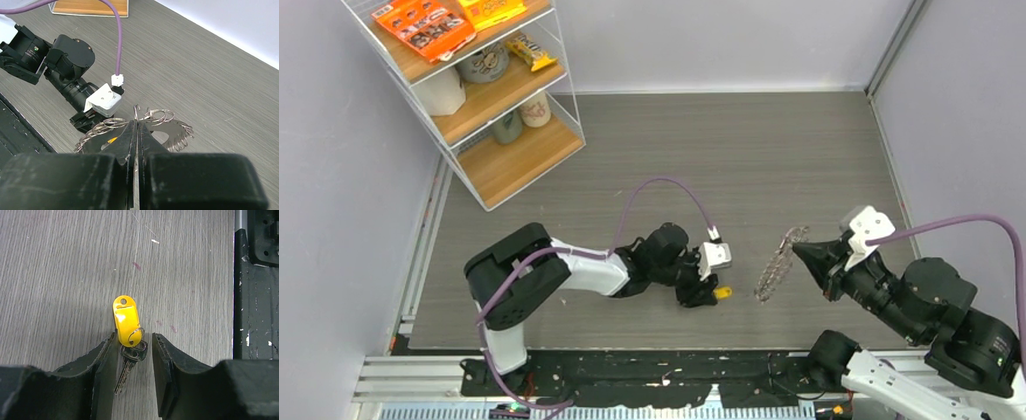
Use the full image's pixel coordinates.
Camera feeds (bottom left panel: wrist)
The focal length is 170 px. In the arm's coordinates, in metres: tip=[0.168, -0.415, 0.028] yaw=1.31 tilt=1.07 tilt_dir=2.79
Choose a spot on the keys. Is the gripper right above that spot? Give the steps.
Keys: at (127, 341)
Going straight down, the gripper lands at: (135, 336)
Error right in the picture ≈ -0.007 m
Error up in the picture ≈ -0.004 m
Picture right, in the arm's axes = (cos(yaw), sin(yaw)) = (cos(1.31), sin(1.31)) = (0.258, 0.966)
Picture up, in the arm's axes = (-sin(yaw), cos(yaw)) = (-0.966, 0.258)
Move = error right * picture right + error up * picture up = -0.007 * (0.258, 0.966) + (-0.004) * (-0.966, 0.258) = (0.002, -0.008) m
Target = tip + move = (0.168, -0.415) + (0.002, -0.008) = (0.170, -0.423) m
Distance to move = sqrt(0.002^2 + (-0.008)^2) = 0.008 m
Lined up (within 0.02 m)? 0.008 < 0.02, so yes
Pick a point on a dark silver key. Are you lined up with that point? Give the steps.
Dark silver key: at (126, 365)
Going straight down, the gripper lands at: (135, 336)
Error right in the picture ≈ -0.007 m
Error up in the picture ≈ -0.026 m
Picture right, in the arm's axes = (cos(yaw), sin(yaw)) = (cos(1.31), sin(1.31)) = (0.258, 0.966)
Picture up, in the arm's axes = (-sin(yaw), cos(yaw)) = (-0.966, 0.258)
Move = error right * picture right + error up * picture up = -0.007 * (0.258, 0.966) + (-0.026) * (-0.966, 0.258) = (0.023, -0.013) m
Target = tip + move = (0.168, -0.415) + (0.023, -0.013) = (0.191, -0.428) m
Distance to move = sqrt(0.023^2 + (-0.013)^2) = 0.026 m
Lined up (within 0.02 m)? 0.026 >= 0.02, so no
